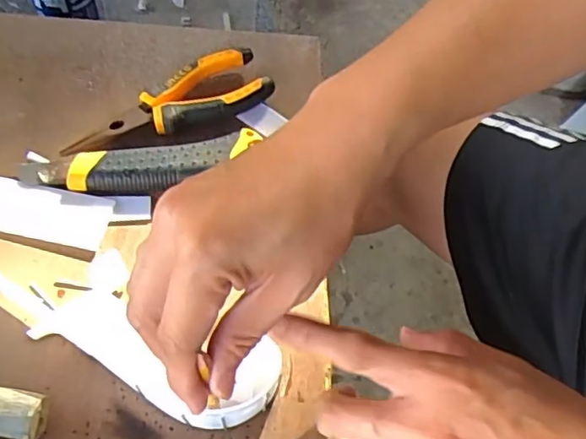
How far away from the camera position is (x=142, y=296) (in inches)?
10.59

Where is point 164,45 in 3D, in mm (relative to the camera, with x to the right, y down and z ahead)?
(-105, -142, 485)

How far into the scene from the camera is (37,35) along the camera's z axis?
0.474m

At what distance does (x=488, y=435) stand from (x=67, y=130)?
0.343 meters

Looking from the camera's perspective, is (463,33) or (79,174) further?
(79,174)

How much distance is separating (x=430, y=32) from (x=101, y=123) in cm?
25.4

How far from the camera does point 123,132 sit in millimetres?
423

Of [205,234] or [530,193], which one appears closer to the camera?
[205,234]

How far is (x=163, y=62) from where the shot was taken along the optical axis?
0.477 m

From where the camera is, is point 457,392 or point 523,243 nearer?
point 457,392

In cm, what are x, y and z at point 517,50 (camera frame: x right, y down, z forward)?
(10.9, -8.2, 28.8)

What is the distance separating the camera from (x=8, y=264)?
1.253 feet

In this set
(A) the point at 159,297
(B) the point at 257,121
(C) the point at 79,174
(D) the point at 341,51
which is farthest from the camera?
(D) the point at 341,51

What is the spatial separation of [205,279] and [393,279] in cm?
103.9

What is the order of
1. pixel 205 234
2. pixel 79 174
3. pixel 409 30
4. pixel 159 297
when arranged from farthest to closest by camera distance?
pixel 79 174, pixel 409 30, pixel 159 297, pixel 205 234

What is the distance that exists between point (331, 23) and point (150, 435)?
57.35 inches

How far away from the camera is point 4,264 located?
1.250ft

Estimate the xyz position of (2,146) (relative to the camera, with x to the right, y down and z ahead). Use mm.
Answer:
(-206, -52, 422)

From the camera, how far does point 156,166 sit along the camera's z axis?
1.337 ft

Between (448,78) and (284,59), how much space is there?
235mm

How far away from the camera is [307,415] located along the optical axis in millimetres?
353

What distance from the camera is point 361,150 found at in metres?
0.266

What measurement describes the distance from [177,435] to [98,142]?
20.7 cm
